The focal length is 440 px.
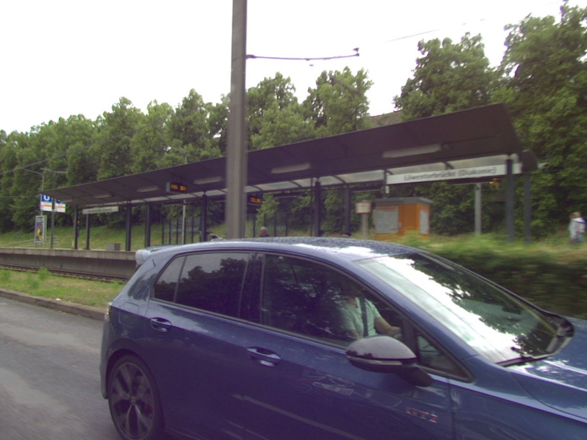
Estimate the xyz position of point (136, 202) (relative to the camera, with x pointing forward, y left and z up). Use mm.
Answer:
(22689, 8256, 886)

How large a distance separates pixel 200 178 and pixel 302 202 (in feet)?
76.4

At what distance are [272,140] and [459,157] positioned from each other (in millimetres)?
30213

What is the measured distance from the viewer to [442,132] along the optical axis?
11.7 metres

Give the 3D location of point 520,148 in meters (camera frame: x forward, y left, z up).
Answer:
(11.87, -5.71, 1.75)

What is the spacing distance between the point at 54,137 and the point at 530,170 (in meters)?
73.7

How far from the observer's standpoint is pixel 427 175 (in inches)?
582

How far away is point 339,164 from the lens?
14370mm

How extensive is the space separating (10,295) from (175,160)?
3821 cm

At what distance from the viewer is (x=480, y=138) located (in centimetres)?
1111

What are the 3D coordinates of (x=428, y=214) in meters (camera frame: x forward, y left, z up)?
(14.98, -4.37, 0.19)

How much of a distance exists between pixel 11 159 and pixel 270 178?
71.4 meters

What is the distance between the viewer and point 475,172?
13984mm

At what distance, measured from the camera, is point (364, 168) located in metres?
14.3

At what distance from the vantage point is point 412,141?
12.3 m

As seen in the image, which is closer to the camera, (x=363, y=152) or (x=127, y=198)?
(x=363, y=152)

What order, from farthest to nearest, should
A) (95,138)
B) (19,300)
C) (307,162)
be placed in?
(95,138), (307,162), (19,300)

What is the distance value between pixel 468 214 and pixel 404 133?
2385 cm

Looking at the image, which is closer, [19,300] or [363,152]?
[19,300]

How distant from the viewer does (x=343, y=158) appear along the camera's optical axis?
13.9m

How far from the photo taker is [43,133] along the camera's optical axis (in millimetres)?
69281

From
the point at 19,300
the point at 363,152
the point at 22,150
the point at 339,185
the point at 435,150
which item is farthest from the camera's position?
the point at 22,150

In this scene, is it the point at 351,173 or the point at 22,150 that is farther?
the point at 22,150
